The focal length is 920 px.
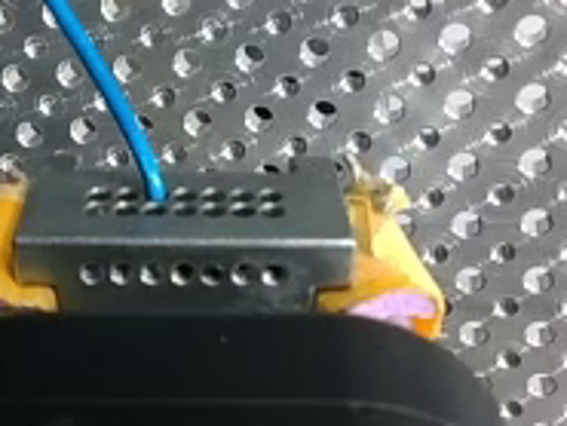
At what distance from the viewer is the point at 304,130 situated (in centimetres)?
28.9

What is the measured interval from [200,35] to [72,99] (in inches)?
1.98

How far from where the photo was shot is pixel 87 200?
0.122 metres

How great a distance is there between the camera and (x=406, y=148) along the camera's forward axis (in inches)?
11.29

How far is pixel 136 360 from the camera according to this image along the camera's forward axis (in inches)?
3.25

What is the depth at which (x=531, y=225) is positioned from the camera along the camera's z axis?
0.293 meters

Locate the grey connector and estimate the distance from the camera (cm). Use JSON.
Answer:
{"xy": [182, 209], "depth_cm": 12.2}

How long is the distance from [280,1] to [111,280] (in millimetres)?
170

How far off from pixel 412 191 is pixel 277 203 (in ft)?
0.578

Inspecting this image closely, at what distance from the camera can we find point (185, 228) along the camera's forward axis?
0.118 meters

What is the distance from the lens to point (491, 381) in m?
0.321

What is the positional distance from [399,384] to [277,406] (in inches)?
0.44

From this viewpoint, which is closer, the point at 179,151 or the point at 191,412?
the point at 191,412

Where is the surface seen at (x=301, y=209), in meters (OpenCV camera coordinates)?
(0.002, 0.000, 0.122)

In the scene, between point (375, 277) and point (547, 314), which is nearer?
point (375, 277)

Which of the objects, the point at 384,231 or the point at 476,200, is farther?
the point at 476,200

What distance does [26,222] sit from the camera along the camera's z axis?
11.8 centimetres

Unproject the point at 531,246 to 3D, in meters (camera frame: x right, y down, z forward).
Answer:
(0.076, 0.010, 0.296)
